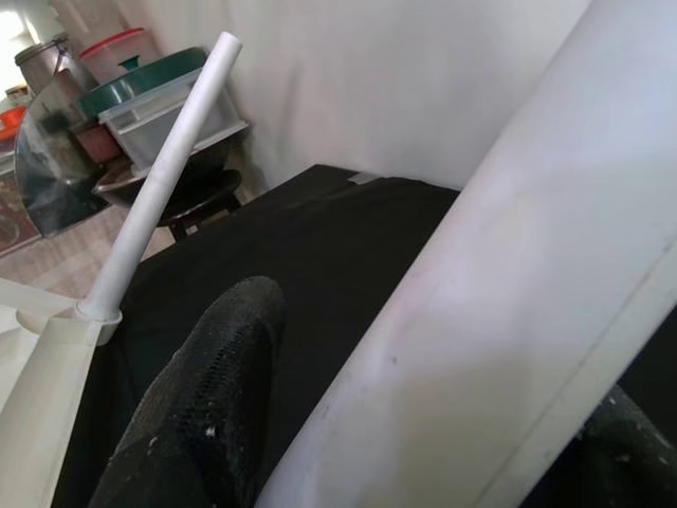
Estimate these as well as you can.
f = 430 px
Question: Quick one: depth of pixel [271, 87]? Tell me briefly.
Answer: Pixel [271, 87] sits 33 inches from the camera.

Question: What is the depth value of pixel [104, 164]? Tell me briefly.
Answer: In camera coordinates, pixel [104, 164] has a depth of 46 inches.

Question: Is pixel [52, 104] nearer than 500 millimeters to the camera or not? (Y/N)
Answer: N

